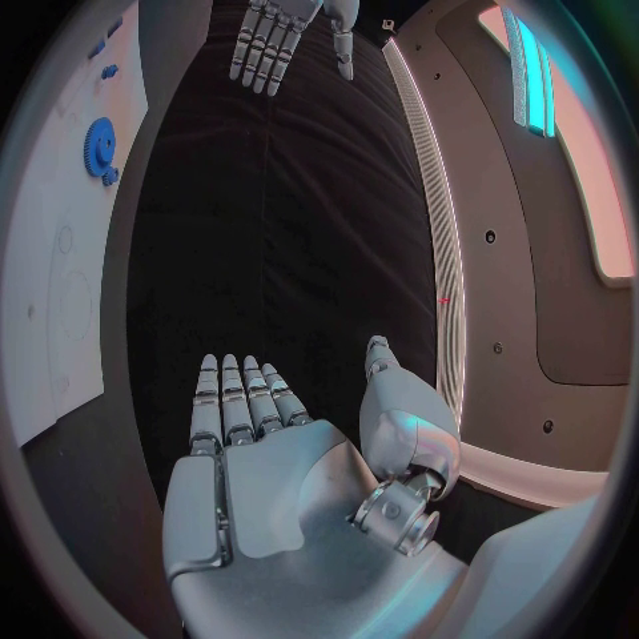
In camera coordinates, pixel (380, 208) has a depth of 89.8 centimetres.
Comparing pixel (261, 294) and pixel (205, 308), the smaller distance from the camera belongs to pixel (205, 308).
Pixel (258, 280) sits 58.3 centimetres from the camera.
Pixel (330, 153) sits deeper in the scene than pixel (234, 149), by 20.4 centimetres.
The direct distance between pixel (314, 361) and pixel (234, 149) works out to 74.6 centimetres.
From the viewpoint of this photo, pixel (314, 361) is 65.9 centimetres away.
